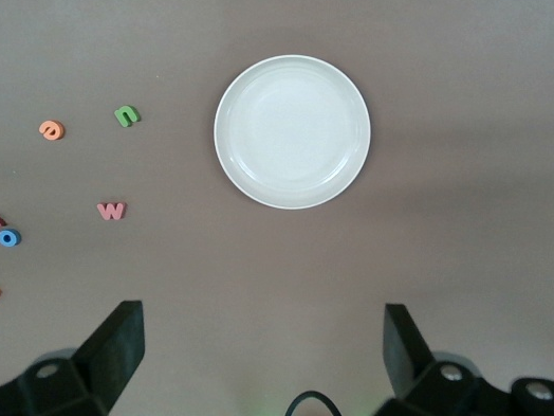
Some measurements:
Relative to the jaws, the side-to-side position of the beige plate at (292,132) is 0.5 in right.
The approach-axis offset between the TCP and the beige plate at (292,132) is 15.1 in.
